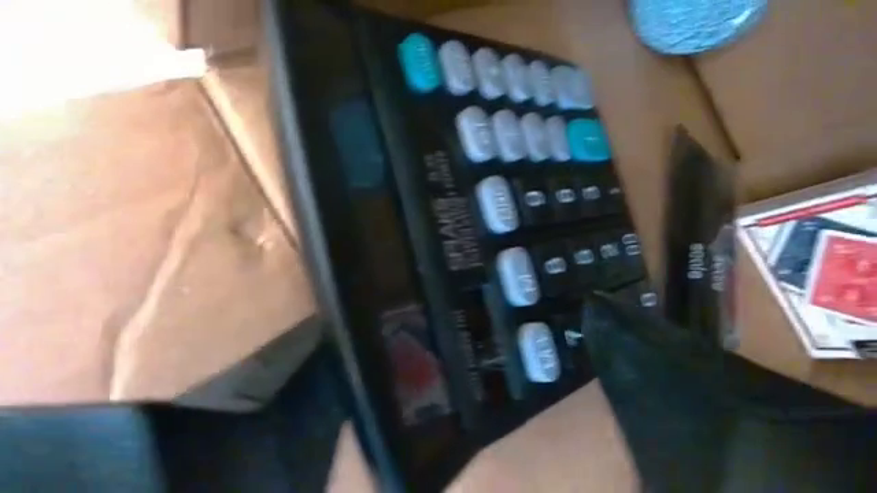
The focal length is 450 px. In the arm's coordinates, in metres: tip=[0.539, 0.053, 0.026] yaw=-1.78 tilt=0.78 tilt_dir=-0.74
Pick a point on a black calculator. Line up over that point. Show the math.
Black calculator: at (478, 234)
Where the gripper would land: (482, 323)
Error right in the picture ≈ -0.004 m
Error up in the picture ≈ 0.021 m
Picture right, in the arm's axes = (cos(yaw), sin(yaw)) = (cos(-1.78), sin(-1.78)) = (-0.208, -0.978)
Picture up, in the arm's axes = (-sin(yaw), cos(yaw)) = (0.978, -0.208)
Move = error right × picture right + error up × picture up = -0.004 × (-0.208, -0.978) + 0.021 × (0.978, -0.208) = (0.021, 0.000) m
Goal = tip + move = (0.539, 0.053) + (0.021, 0.000) = (0.560, 0.053) m
Distance to move = √(0.021² + 0.000²) = 0.021 m
Lined up before moving (within 0.02 m)? 0.021 ≥ 0.02, so no
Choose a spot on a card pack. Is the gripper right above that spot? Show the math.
Card pack: at (822, 267)
Where the gripper would land: (482, 323)
Error right in the picture ≈ 0.229 m
Error up in the picture ≈ 0.047 m
Picture right, in the arm's axes = (cos(yaw), sin(yaw)) = (cos(-1.78), sin(-1.78)) = (-0.208, -0.978)
Picture up, in the arm's axes = (-sin(yaw), cos(yaw)) = (0.978, -0.208)
Move = error right × picture right + error up × picture up = 0.229 × (-0.208, -0.978) + 0.047 × (0.978, -0.208) = (-0.002, -0.234) m
Goal = tip + move = (0.539, 0.053) + (-0.002, -0.234) = (0.537, -0.181) m
Distance to move = √((-0.002)² + (-0.234)²) = 0.234 m
Lined up (within 0.02 m)? 0.234 ≥ 0.02, so no
